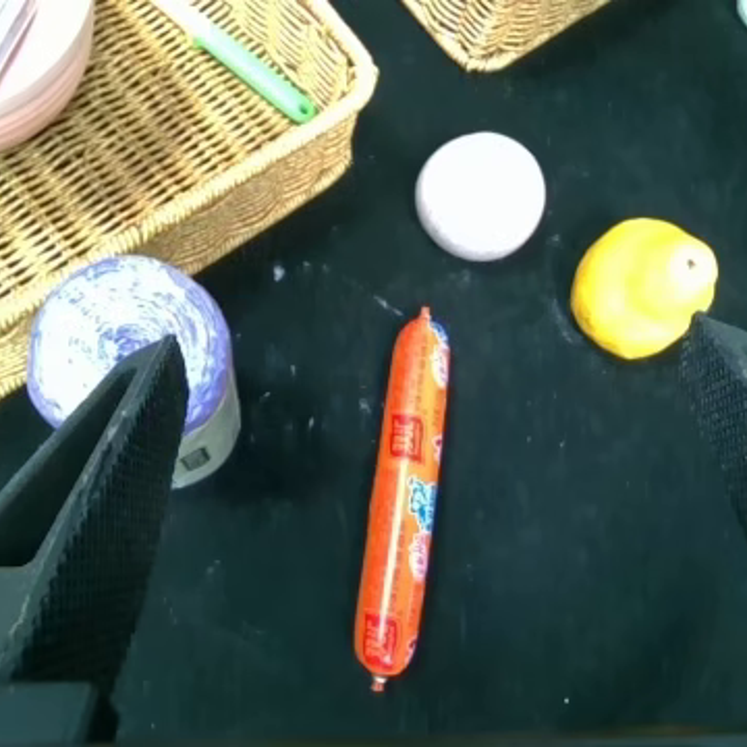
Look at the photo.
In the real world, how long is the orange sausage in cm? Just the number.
18.0
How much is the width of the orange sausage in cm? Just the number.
3.0
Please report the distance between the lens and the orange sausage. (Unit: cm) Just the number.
30.1
